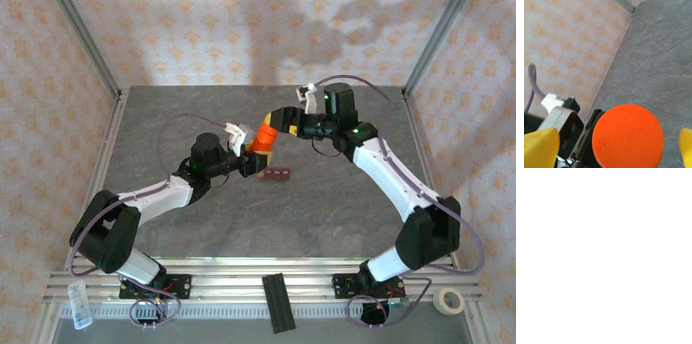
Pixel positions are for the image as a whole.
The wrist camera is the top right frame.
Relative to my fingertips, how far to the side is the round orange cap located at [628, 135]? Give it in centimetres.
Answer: 0.6 centimetres to the right
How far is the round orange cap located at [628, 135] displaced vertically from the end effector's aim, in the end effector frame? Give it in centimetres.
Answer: 0.4 centimetres down
